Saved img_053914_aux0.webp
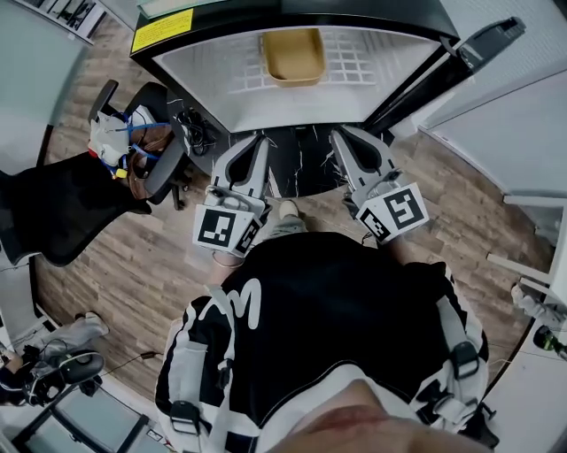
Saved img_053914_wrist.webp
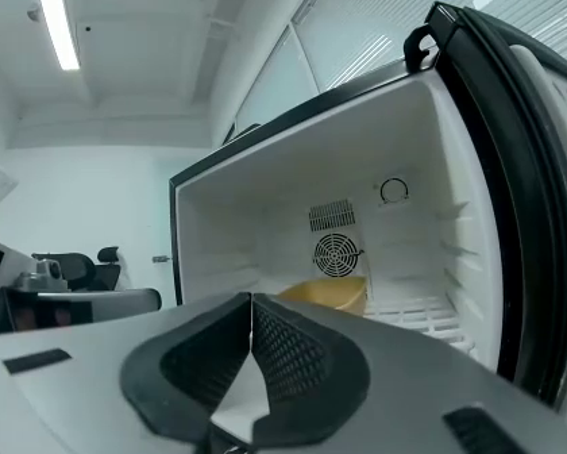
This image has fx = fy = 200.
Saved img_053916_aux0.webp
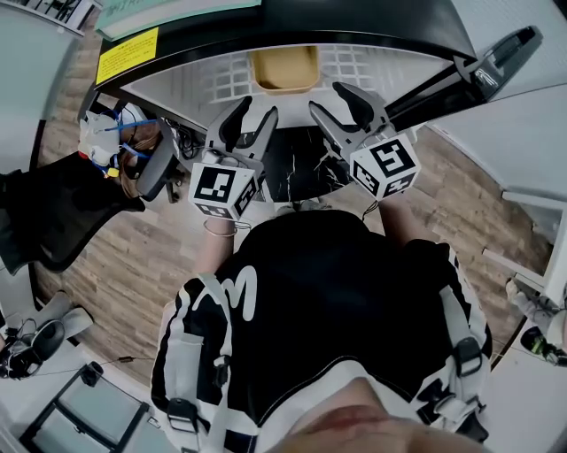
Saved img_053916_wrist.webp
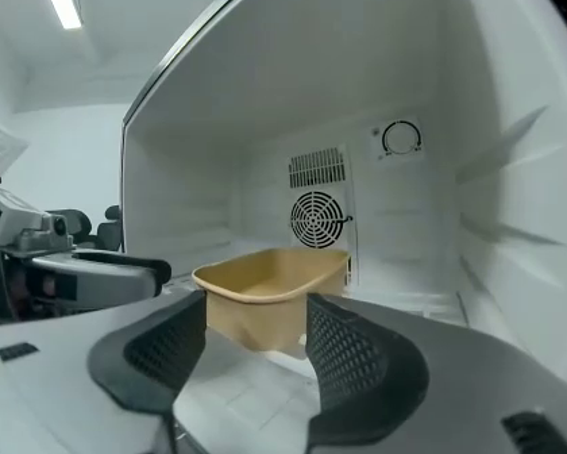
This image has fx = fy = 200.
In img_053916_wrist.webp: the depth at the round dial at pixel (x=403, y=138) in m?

0.22

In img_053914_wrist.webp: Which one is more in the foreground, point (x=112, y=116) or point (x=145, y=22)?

point (x=145, y=22)

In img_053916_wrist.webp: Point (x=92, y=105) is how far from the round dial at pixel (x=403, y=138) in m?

3.08

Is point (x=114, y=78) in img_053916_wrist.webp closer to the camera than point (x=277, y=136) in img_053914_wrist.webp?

no

